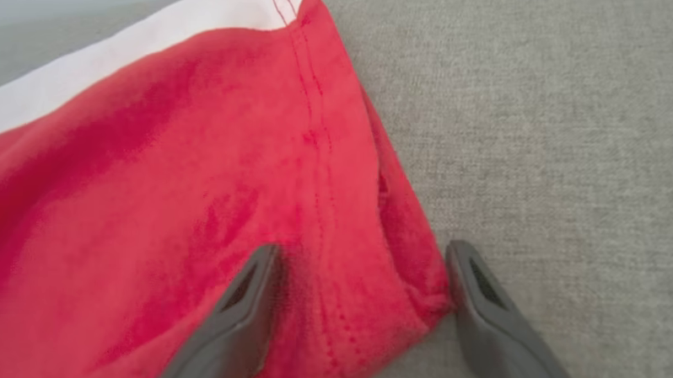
**camera to point [274, 337] longer than camera to the garment at [91, 228]? Answer yes or no.**
No

**How far does point [232, 167] sit from the garment at [91, 228]?**
1.9 inches

**Depth check: which is nearer the camera, point [232, 167] or point [517, 359]?**
Point [517, 359]

**Looking at this photo, what's the depth of point [481, 18]?**
5.7 inches

**Which is nearest the camera out of point [661, 178] and point [517, 95]?**
Point [661, 178]

**Report the depth value at point [478, 242].**
3.7 inches

